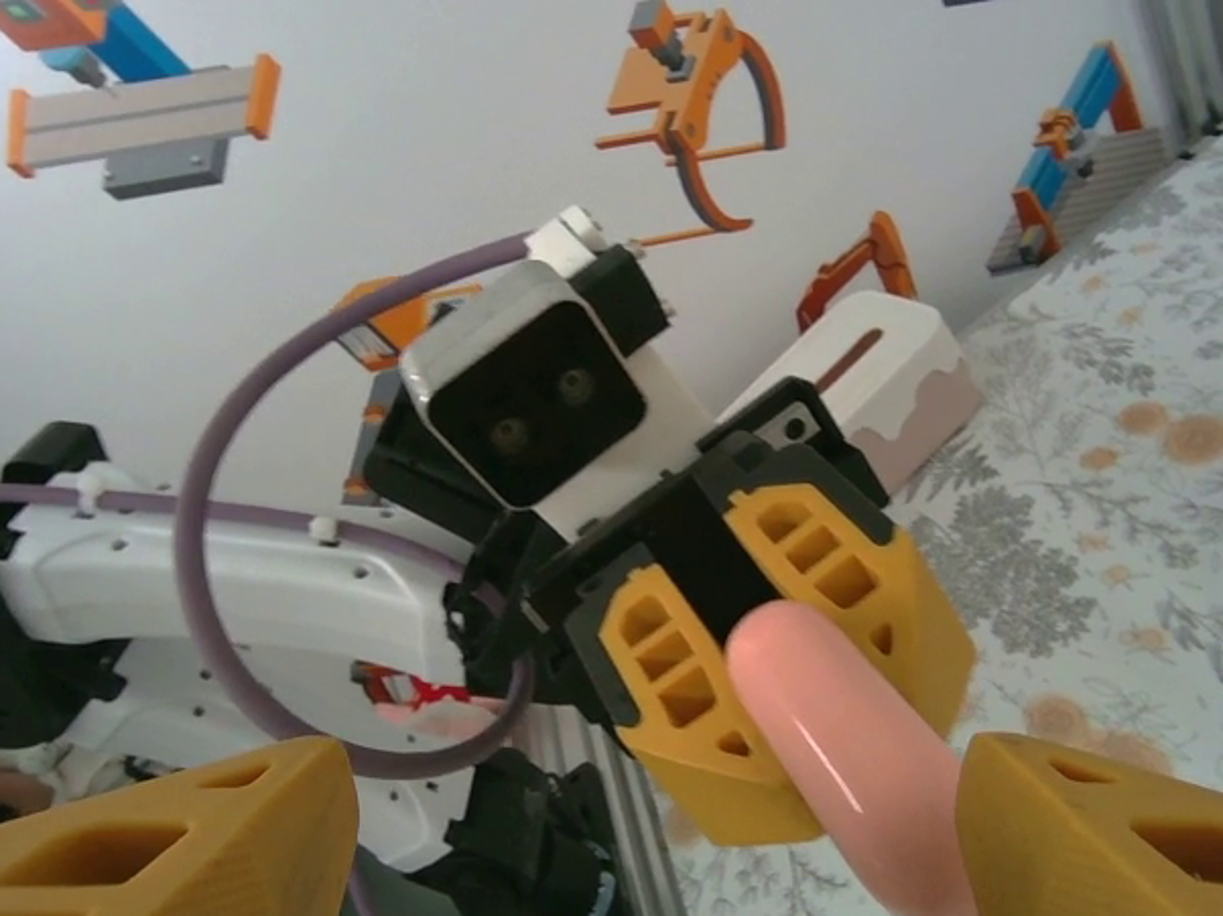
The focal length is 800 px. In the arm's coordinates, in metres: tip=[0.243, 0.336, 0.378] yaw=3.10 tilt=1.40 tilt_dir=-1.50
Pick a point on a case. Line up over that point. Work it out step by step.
Case: at (854, 762)
Going straight down, the gripper lands: below the image
Offset right in the image ≈ 0.013 m
Offset up in the image ≈ 0.013 m
Image right, in the arm's axes = (cos(yaw), sin(yaw)) = (cos(3.10), sin(3.10)) = (-0.999, 0.042)
Image up, in the arm's axes = (-sin(yaw), cos(yaw)) = (-0.042, -0.999)
Move = offset right × image right + offset up × image up = 0.013 × (-0.999, 0.042) + 0.013 × (-0.042, -0.999) = (-0.014, -0.012) m
Goal = tip + move = (0.243, 0.336) + (-0.014, -0.012) = (0.229, 0.324) m
Length of the move = √((-0.014)² + (-0.012)²) = 0.018 m
Lined up to begin with (within 0.02 m)? 0.018 < 0.02, so yes
